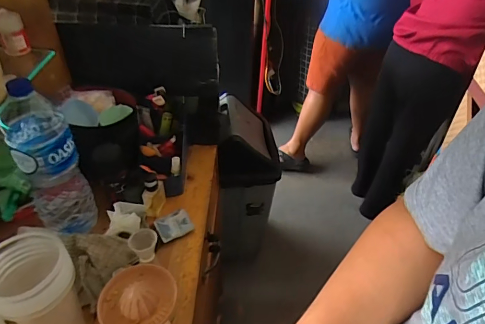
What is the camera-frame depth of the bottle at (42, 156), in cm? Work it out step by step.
Opposite edges: (13, 78), (82, 233)
Real span across the line of sight ~ 28.2 cm
Span in pixels = sqrt((82 - 13)**2 + (233 - 78)**2) = 170 px
Focal length ~ 390 px
Depth = focal length * real span / span in pixels = 390 * 28.2 / 170 = 64.7 cm
